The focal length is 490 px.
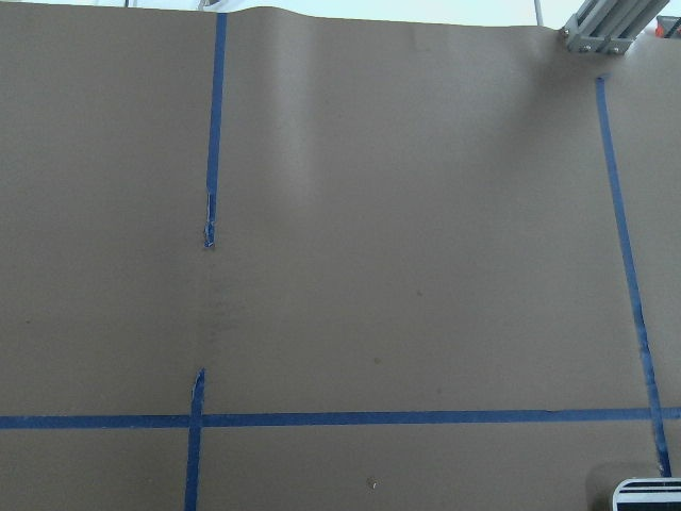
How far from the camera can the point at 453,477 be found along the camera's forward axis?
41.2 centimetres

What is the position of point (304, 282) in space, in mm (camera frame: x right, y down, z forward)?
(-33, 22, 446)

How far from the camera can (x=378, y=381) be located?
42.8cm

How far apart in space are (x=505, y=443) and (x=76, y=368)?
367mm

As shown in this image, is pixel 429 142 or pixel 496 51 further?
pixel 496 51

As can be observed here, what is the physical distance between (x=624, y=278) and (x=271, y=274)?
0.33 meters

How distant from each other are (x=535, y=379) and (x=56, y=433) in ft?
1.33

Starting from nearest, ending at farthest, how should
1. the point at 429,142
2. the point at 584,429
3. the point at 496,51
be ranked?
the point at 584,429 < the point at 429,142 < the point at 496,51

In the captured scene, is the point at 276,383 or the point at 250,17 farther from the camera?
the point at 250,17

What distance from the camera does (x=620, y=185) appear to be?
498 millimetres

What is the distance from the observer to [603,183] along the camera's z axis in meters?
0.50

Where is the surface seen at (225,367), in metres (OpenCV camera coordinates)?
(-0.098, 0.093, 0.421)

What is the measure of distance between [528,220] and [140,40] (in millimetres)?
424

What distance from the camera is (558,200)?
0.49 metres

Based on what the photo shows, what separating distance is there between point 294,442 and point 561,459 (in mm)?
229

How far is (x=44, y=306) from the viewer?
1.382 ft

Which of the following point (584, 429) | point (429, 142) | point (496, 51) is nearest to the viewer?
point (584, 429)

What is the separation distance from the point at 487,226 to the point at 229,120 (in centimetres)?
27.0

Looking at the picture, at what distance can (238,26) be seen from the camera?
1.674ft

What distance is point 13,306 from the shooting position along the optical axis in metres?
0.42

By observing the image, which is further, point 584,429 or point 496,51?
point 496,51

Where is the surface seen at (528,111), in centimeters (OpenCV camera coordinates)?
(19.4, -15.2, 51.2)

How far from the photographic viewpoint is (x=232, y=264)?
444mm
